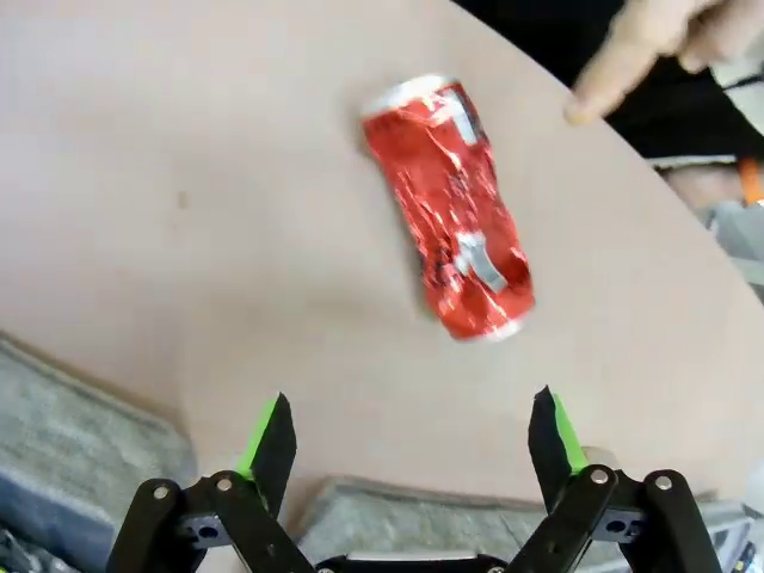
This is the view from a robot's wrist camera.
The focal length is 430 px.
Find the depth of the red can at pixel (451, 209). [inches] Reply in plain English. The distance between the lens and the red can at pixel (451, 209) is 7.9 in.
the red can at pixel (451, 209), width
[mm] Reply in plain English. The width across the red can at pixel (451, 209) works out to 48 mm.
